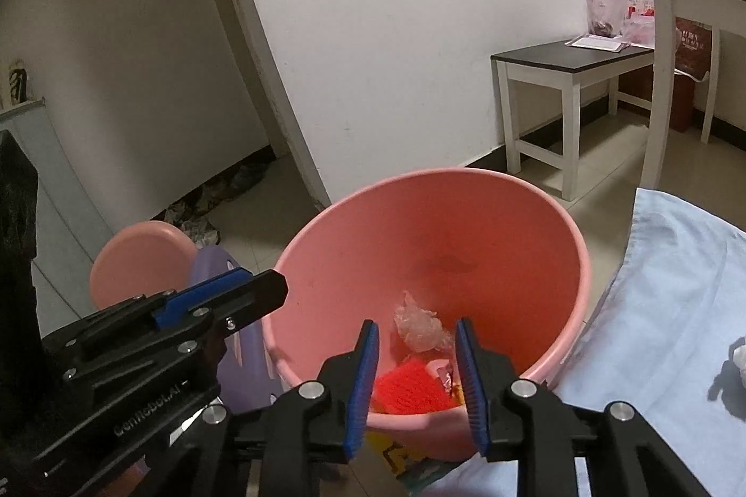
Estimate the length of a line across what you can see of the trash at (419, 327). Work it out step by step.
Actual span ≈ 4.8 cm
Edge pixels: (403, 340), (436, 315)
Span in pixels = √((436 - 403)² + (340 - 315)²) = 41 px
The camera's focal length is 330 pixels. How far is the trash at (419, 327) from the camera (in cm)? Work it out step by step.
Distance = focal length × actual span / span in pixels = 330 × 4.8 / 41 = 38.6 cm
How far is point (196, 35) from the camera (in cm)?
117.9
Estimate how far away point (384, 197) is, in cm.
30.4
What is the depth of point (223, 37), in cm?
128.3
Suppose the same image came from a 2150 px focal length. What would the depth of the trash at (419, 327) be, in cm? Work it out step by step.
Distance = focal length × actual span / span in pixels = 2150 × 4.8 / 41 = 251.7 cm
